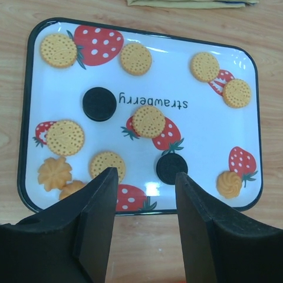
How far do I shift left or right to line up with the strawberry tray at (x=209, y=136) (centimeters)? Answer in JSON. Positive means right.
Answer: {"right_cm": 9.8}
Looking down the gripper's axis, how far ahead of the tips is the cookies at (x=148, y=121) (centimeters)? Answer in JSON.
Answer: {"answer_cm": 17.9}
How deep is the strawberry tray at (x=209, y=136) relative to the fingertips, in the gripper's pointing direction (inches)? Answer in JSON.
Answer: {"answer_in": 7.3}
